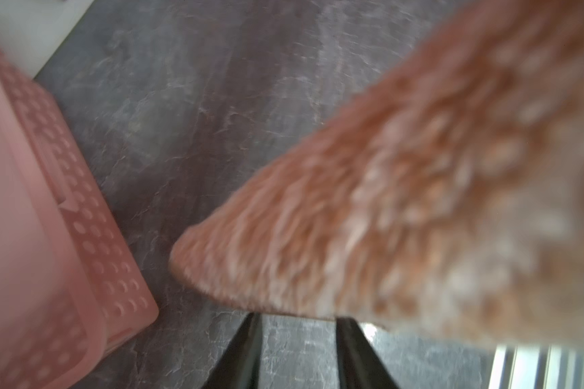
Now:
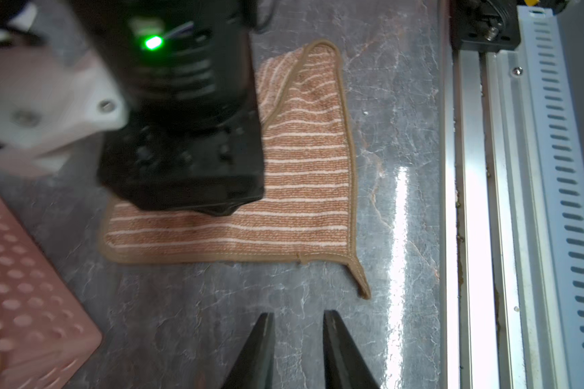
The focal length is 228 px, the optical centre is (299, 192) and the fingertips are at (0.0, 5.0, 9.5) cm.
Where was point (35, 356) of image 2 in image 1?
[121, 332]
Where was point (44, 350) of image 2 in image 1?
[122, 326]
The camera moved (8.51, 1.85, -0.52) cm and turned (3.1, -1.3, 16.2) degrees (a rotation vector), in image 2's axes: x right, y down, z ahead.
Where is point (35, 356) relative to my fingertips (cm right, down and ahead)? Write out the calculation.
In image 1: (121, 332)
Lens distortion: small
With the camera's turn undone = (121, 332) rotated by (-3.1, 1.3, -16.2) degrees = (171, 392)
Disparity in x = 171 − 35 = 136 px
Pixels from centre = 171 − 299 = -128 px
Depth = (focal length × move right − pixels from centre × move ahead) / disparity = (228 × 8.51 − (-128) × (-0.52)) / 136 = (1940.28 − 66.56) / 136 = 1873.72 / 136 = 13.8 cm
Right of the camera ≈ -16.1 cm
Down from the camera ≈ 9.4 cm
Offset = (right, down, depth) − fingertips = (-16.1, 9.4, 13.8) − (0.0, 5.0, 9.5) = (-16.1, 4.4, 4.3) cm
Would closing now pinch that exact spot? no
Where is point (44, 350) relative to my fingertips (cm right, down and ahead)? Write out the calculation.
In image 1: (122, 326)
Lens distortion: small
With the camera's turn undone = (122, 326) rotated by (-3.1, 1.3, -16.2) degrees = (170, 386)
Disparity in x = 170 − 44 = 126 px
Pixels from centre = 170 − 299 = -129 px
Depth = (focal length × move right − pixels from centre × move ahead) / disparity = (228 × 8.51 − (-129) × (-0.52)) / 126 = (1940.28 − 67.08) / 126 = 1873.2 / 126 = 14.9 cm
Right of the camera ≈ -16.8 cm
Down from the camera ≈ 9.8 cm
Offset = (right, down, depth) − fingertips = (-16.8, 9.8, 14.9) − (0.0, 5.0, 9.5) = (-16.8, 4.8, 5.4) cm
Would closing now pinch that exact spot? no
